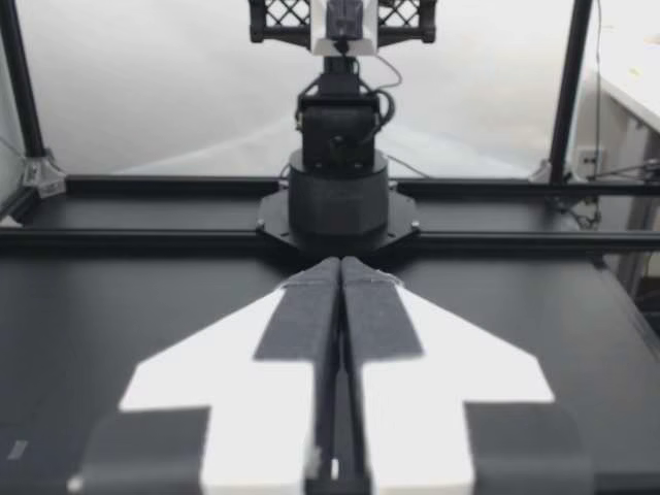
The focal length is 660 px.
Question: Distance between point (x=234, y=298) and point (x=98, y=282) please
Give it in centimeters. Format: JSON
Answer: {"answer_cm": 15.7}

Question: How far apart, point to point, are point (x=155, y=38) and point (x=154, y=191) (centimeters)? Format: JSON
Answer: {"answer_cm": 21.9}

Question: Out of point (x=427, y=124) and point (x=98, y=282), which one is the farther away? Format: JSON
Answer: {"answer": "point (x=427, y=124)"}

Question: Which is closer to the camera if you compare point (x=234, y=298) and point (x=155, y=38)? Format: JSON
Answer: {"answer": "point (x=234, y=298)"}

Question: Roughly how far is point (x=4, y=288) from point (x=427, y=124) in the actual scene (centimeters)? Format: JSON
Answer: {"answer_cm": 62.3}

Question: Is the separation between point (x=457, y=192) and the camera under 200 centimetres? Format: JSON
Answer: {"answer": true}

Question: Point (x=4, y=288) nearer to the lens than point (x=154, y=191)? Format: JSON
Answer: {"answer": true}

